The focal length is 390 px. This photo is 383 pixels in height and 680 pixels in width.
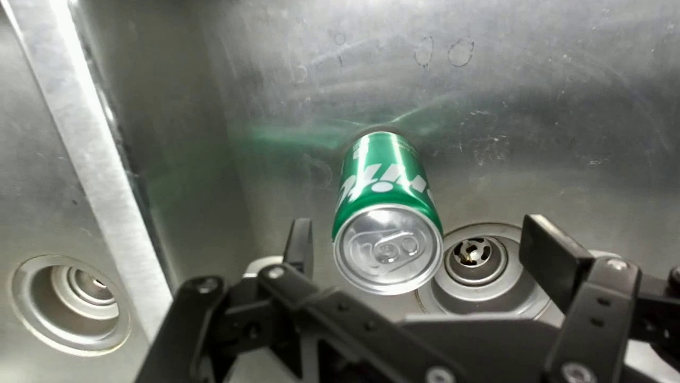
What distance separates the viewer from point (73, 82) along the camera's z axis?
0.462 feet

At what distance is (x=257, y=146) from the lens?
291 millimetres

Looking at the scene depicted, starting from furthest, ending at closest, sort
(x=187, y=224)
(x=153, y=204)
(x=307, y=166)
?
(x=307, y=166) > (x=187, y=224) > (x=153, y=204)

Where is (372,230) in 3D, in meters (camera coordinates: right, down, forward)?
(0.014, 0.018, 0.187)

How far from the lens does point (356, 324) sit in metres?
0.087

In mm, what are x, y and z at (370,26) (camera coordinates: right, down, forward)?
(17, -107, 252)

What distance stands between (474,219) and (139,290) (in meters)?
0.233

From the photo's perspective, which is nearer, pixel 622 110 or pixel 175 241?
pixel 175 241

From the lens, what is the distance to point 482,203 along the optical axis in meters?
0.297

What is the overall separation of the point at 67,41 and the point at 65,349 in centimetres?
37.9

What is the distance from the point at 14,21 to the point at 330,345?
0.149 m

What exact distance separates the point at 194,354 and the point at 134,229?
0.099 metres

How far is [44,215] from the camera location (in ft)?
1.063

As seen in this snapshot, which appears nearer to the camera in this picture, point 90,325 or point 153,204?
point 153,204

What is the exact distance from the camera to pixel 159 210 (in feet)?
0.548

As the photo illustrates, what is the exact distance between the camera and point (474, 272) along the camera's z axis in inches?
13.29

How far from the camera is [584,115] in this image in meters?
0.265

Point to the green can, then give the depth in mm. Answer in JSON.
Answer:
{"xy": [387, 205], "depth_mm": 182}
